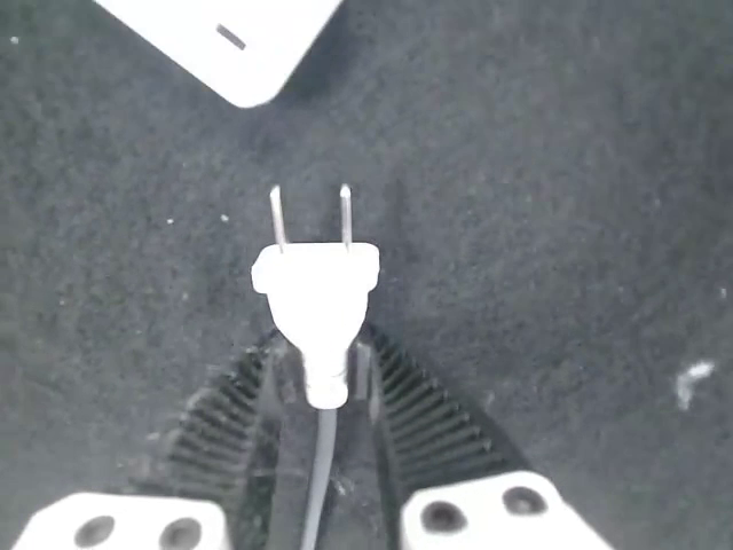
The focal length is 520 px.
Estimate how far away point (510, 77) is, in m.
0.110
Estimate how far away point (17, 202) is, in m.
0.117
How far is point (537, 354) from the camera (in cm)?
13.4
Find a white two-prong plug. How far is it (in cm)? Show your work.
Pixel: (316, 285)
Endpoints: (252, 277), (367, 305)
Span in the image = √((367 − 252)² + (305 − 277)²) = 118 px
True span ≈ 2.6 cm
Depth = focal length × true span / span in the image = 520 × 2.6 / 118 = 11.5 cm
